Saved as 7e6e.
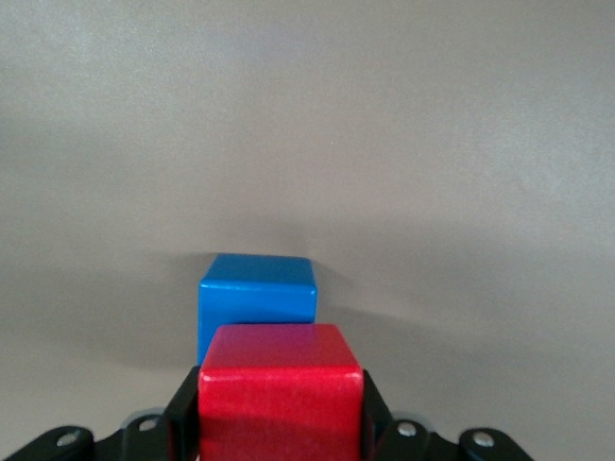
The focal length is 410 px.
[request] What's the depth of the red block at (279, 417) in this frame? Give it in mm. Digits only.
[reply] 129
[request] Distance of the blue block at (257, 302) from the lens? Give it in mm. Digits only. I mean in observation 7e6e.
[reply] 173
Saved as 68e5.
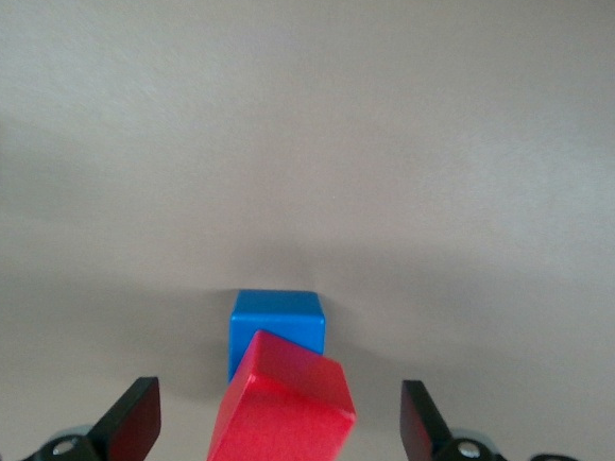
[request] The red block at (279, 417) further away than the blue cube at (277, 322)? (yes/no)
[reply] No.
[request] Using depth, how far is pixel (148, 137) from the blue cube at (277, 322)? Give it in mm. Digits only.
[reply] 130
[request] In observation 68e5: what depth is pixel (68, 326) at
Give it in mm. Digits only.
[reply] 250
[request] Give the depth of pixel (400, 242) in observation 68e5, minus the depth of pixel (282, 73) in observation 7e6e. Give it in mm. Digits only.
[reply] 59
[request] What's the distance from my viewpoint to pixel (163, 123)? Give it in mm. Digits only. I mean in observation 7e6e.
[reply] 201
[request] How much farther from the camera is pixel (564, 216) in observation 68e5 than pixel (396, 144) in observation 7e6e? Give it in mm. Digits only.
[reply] 56
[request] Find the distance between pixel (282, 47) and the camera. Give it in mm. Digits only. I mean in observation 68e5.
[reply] 238
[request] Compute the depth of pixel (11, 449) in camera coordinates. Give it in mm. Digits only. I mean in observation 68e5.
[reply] 258
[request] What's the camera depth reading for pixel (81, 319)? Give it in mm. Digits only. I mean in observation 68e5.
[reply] 250
